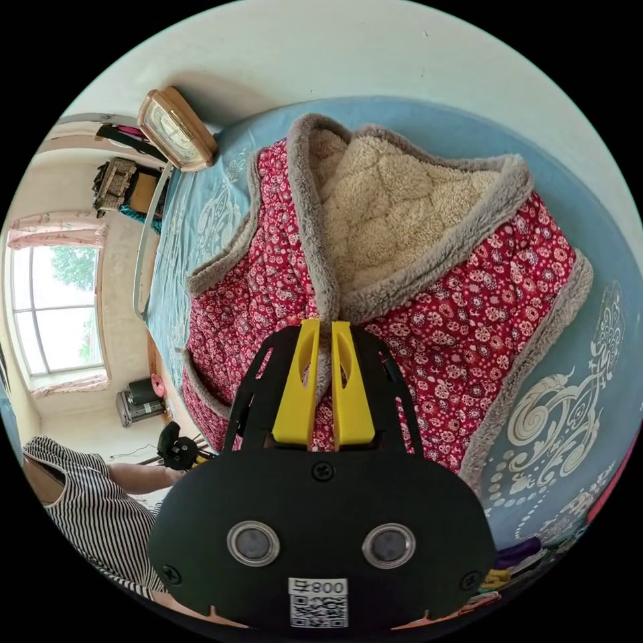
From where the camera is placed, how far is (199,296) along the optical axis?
0.31 m

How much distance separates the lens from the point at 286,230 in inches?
8.91

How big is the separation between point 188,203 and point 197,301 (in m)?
0.53

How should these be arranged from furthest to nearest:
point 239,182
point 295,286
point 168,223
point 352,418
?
point 168,223 > point 239,182 > point 295,286 > point 352,418

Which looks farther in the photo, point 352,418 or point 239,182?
point 239,182

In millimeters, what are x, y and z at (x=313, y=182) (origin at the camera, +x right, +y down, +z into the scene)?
(-13, -173, 188)

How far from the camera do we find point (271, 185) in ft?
0.77

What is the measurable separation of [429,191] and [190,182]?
2.827 ft

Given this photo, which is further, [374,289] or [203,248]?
[203,248]

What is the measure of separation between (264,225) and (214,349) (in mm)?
271

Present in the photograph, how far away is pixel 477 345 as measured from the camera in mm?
153

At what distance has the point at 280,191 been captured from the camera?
0.22 meters

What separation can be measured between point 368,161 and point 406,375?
0.806ft

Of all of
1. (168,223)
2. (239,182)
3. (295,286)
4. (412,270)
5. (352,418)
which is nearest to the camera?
(352,418)

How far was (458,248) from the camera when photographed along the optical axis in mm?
151

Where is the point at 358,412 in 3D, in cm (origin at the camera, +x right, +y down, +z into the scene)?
(1.3, 3.3, 6.7)

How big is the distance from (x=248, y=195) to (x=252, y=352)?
32.9 centimetres

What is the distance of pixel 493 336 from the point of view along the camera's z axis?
144 millimetres

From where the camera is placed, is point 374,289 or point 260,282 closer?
point 374,289

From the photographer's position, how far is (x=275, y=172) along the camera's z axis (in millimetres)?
220

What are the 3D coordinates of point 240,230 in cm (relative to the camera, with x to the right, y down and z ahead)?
(-16.7, -19.1, 32.6)

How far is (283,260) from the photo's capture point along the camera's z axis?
0.24 meters

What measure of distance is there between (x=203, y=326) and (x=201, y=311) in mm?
39
